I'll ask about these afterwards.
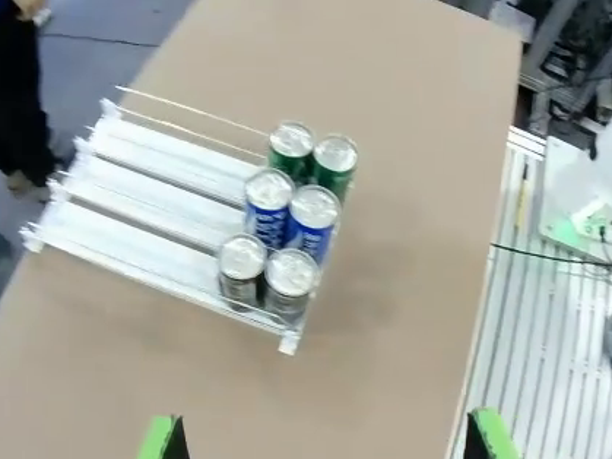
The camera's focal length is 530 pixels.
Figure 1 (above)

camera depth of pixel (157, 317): 24.6 inches
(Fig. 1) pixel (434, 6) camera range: 37.6 inches
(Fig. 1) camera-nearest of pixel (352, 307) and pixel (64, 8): Pixel (352, 307)
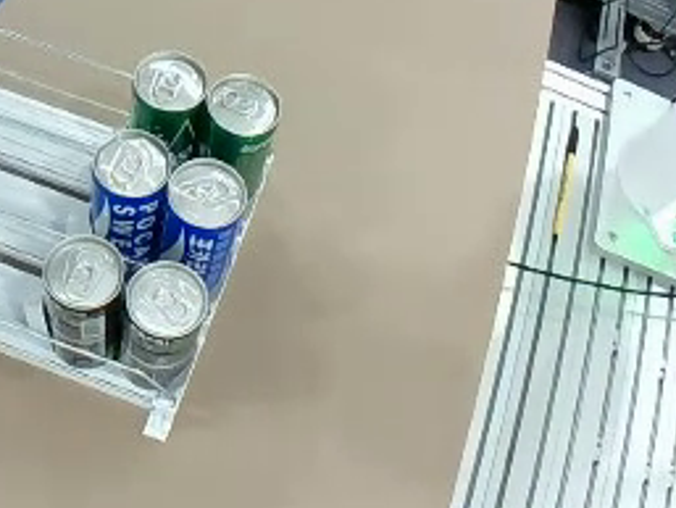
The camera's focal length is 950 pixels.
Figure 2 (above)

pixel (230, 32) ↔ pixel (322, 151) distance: 5.7 inches
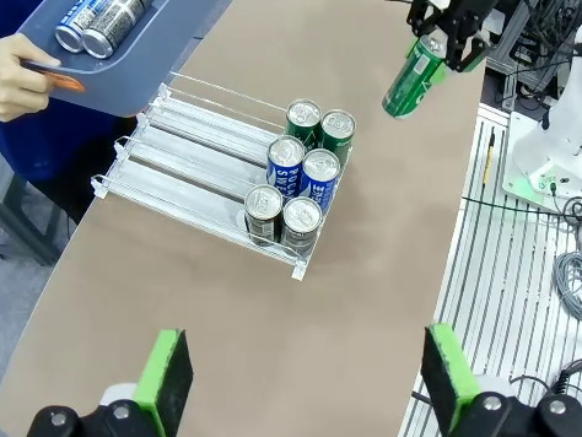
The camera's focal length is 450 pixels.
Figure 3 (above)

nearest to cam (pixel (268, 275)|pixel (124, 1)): Pixel (124, 1)
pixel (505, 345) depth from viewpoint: 31.0 inches
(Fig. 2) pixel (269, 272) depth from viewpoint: 29.3 inches
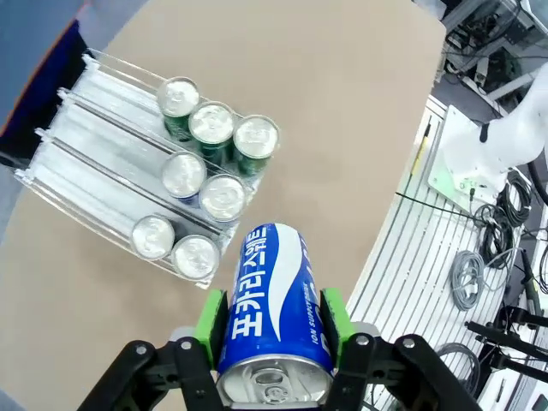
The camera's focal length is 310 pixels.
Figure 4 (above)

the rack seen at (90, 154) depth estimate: 17.0 inches
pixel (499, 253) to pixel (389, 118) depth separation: 6.0 inches
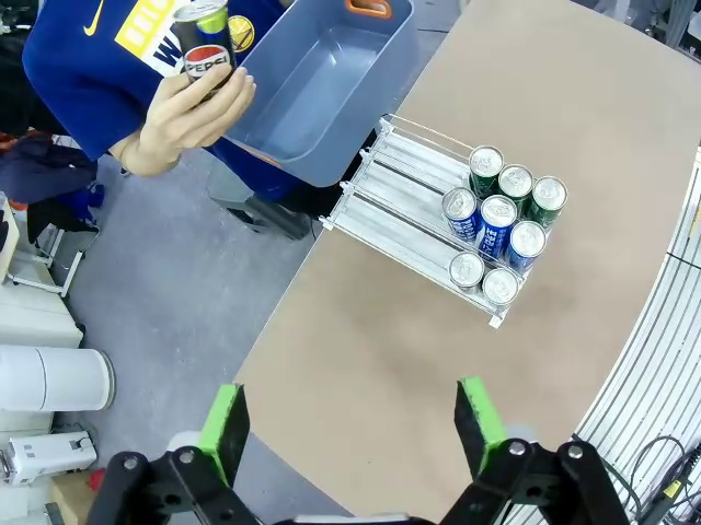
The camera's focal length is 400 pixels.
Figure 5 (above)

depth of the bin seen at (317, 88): 22.3 inches
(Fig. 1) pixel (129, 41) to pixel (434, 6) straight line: 59.6 inches
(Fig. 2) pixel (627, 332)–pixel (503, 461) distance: 8.3 inches
